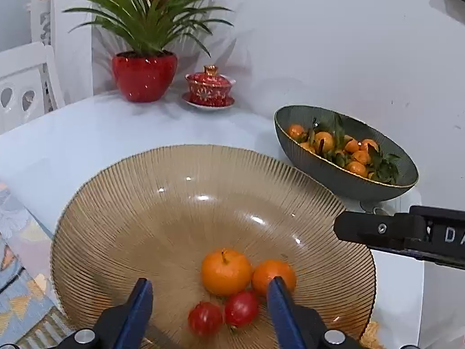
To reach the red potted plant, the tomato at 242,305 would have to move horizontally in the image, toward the left.
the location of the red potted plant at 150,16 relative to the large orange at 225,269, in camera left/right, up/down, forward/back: 0.133 m to the left, 0.450 m up and 0.217 m forward
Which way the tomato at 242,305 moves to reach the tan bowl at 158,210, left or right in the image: left.
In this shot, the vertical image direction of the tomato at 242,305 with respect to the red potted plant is down.
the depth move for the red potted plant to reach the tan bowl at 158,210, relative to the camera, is closer
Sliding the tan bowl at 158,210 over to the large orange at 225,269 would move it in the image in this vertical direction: down.
